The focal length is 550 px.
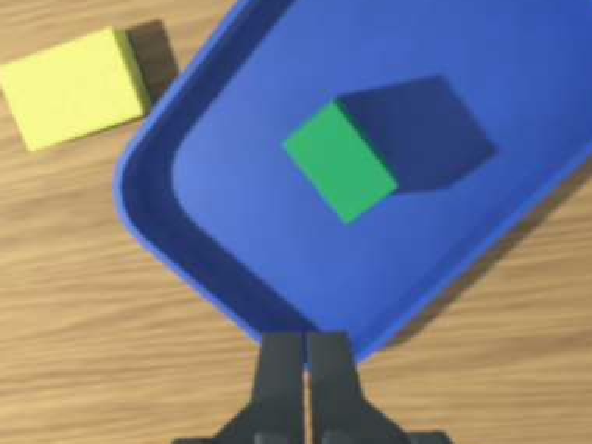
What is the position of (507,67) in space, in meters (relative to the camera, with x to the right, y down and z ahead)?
(0.135, -0.098, 0.351)

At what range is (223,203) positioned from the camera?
15.53 inches

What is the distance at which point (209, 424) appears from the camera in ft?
1.487

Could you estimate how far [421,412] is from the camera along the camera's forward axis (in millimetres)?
431

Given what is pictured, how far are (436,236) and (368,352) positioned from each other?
0.095 meters

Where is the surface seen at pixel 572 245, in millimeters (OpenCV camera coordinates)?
(192, 16, 383)

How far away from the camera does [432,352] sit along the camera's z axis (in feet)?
1.364

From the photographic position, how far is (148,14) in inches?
14.37

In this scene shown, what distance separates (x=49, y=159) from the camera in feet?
1.315

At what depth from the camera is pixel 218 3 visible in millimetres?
359

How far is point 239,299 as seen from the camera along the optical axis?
0.408 m
